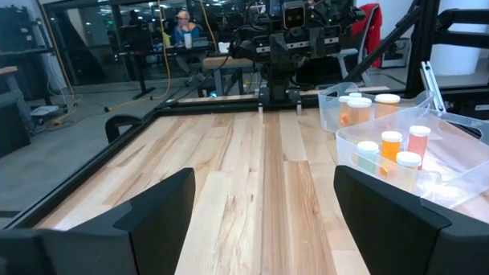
Along the gripper's pointing direction, the white round cap at pixel column 409, row 158 lies ahead of the fingertips by 0.195 meters.
Laterally, the white round cap at pixel column 409, row 158 lies away from the gripper tips by 0.200 meters to the right.
